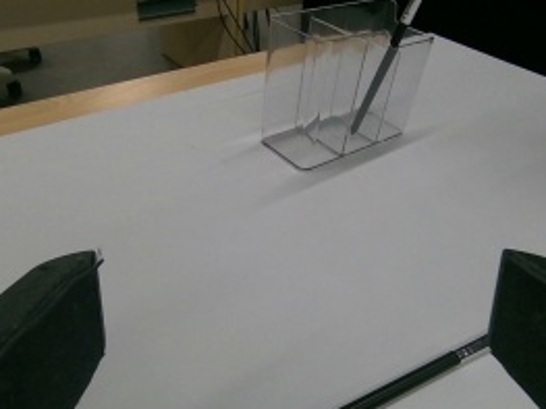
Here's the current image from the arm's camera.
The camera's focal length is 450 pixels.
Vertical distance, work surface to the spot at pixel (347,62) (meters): 0.083
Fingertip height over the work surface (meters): 0.116
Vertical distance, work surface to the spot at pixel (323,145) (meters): 0.020
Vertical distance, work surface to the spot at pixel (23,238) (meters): 0.000
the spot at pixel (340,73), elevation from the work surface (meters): 0.077
